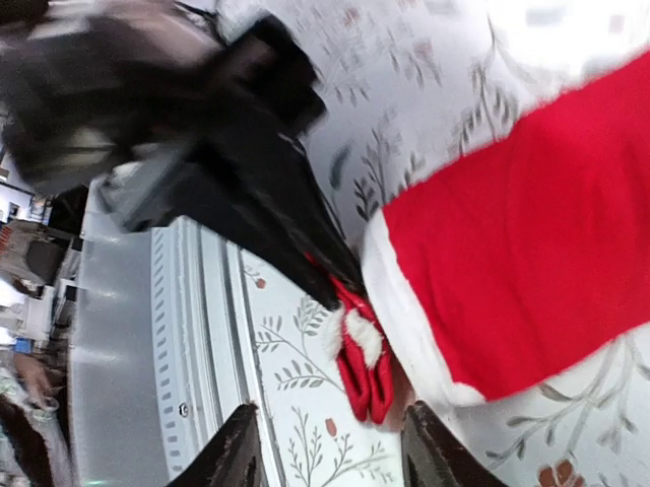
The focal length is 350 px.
- Suppose you drive the end effector forward by 3in. Would you still come up short of the white tuft at (362, 330)?
- No.
- Should you shift left or right to be lined up with the white tuft at (362, 330)?
- Right.
